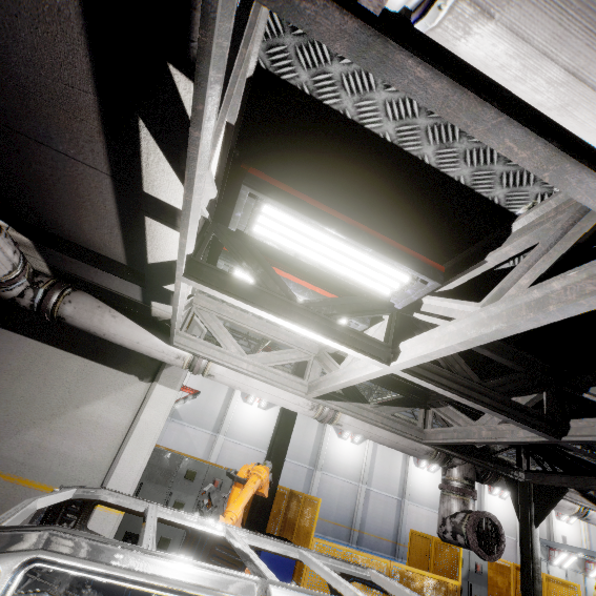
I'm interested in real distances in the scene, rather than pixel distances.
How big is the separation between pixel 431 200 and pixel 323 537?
90.5 feet

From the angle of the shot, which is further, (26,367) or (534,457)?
(26,367)

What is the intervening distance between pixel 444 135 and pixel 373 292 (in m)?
1.28

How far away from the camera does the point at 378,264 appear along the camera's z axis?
2560 millimetres

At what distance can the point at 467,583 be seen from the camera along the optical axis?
9245mm

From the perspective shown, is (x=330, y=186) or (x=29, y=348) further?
(x=29, y=348)

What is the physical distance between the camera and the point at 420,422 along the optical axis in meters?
5.20

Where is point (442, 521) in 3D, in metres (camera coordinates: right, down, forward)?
(2.20, 3.44, 5.11)

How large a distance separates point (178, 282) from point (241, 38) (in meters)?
1.75

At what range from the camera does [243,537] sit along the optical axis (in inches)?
102

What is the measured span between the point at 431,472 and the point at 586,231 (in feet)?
107

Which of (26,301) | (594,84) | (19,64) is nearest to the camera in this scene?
(594,84)

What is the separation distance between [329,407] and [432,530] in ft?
98.0

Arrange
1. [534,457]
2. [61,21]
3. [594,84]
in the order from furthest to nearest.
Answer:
[534,457]
[61,21]
[594,84]

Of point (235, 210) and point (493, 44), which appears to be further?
point (235, 210)

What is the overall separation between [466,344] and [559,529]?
42.9m

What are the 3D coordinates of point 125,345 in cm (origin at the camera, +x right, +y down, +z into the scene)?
(-228, 63, 437)

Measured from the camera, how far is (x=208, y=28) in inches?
42.5

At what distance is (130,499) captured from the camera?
2502mm

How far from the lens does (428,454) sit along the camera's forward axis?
522cm

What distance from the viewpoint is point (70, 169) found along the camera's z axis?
9.13ft

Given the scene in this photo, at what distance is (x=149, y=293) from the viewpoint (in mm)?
4145

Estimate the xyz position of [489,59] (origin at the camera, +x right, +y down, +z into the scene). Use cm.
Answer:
(48, -60, 87)
